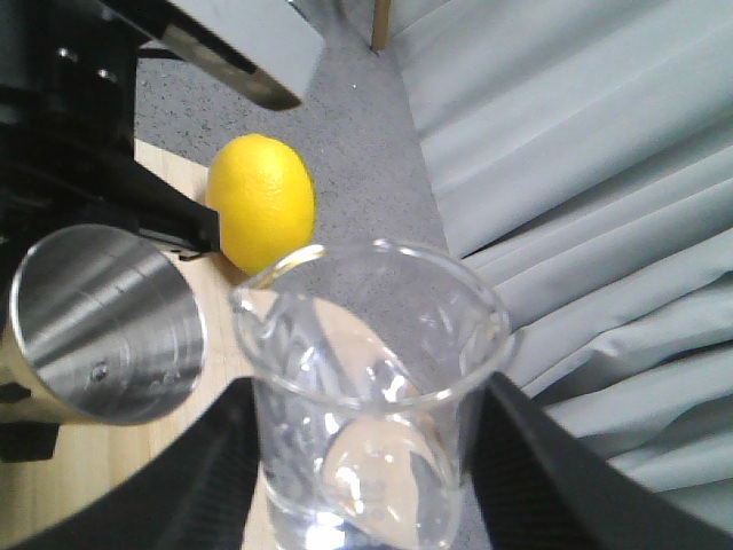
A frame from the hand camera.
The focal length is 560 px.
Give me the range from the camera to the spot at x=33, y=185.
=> 5.9 in
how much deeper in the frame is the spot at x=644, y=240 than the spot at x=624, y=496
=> 18.7 in
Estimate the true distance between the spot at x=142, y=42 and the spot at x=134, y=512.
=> 6.4 in
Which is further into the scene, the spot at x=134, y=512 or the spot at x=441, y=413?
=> the spot at x=441, y=413
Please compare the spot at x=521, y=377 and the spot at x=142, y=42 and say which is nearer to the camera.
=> the spot at x=142, y=42
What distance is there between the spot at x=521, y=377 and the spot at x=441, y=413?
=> 20.6 in
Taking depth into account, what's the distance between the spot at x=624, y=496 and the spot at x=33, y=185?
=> 6.0 in
